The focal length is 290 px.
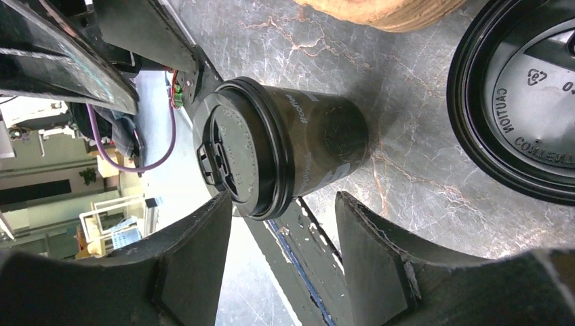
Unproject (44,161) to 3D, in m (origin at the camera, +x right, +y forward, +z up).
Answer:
(-3.856, 4.634, 0.033)

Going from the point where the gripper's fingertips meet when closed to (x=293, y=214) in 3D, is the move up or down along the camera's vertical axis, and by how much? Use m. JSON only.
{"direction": "down", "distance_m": 0.037}

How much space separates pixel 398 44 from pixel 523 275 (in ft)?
0.61

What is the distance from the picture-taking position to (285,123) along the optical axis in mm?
155

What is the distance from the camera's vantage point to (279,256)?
13.58 inches

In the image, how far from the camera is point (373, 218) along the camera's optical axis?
0.10 m

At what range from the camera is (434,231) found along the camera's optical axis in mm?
194

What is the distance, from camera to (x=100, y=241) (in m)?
3.99

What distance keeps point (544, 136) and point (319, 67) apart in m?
0.17

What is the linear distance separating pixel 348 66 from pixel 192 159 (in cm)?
37.2

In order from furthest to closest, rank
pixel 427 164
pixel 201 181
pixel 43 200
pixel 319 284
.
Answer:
pixel 43 200 → pixel 201 181 → pixel 319 284 → pixel 427 164

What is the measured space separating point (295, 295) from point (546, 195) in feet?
0.89

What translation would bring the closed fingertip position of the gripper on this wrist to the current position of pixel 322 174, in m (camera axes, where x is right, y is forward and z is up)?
(0.024, 0.029, 0.010)

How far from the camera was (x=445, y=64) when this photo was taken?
0.561 feet

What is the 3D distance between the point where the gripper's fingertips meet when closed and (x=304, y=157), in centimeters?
2.7

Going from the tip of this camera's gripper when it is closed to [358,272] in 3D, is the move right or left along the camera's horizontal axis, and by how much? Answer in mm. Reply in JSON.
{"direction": "right", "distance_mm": 27}

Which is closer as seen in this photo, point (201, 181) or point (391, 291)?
point (391, 291)

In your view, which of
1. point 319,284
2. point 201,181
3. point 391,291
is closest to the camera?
point 391,291

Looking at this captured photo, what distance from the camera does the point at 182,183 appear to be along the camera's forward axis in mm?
587

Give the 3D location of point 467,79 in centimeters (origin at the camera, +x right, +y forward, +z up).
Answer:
(8.7, 14.0, 4.0)

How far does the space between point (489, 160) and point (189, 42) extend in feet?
1.45

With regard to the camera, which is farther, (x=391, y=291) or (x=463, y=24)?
(x=463, y=24)

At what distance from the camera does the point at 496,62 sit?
0.441ft

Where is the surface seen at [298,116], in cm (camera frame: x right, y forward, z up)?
(0.7, 16.5, 2.7)

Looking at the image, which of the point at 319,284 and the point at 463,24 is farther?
the point at 319,284

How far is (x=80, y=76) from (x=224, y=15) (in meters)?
0.25

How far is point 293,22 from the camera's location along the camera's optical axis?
0.27 meters
